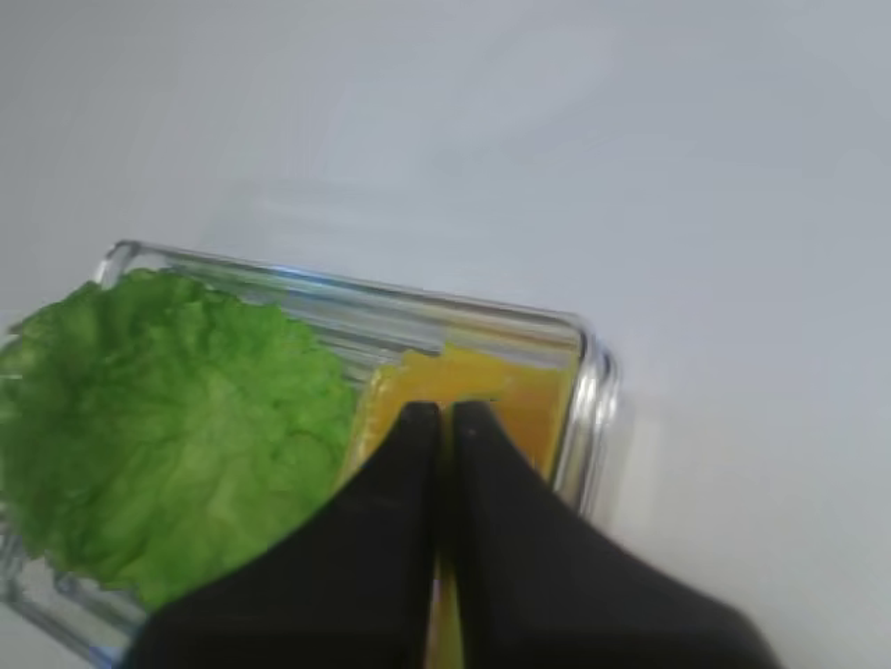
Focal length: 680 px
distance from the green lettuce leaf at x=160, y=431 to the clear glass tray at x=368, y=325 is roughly 9.4 cm
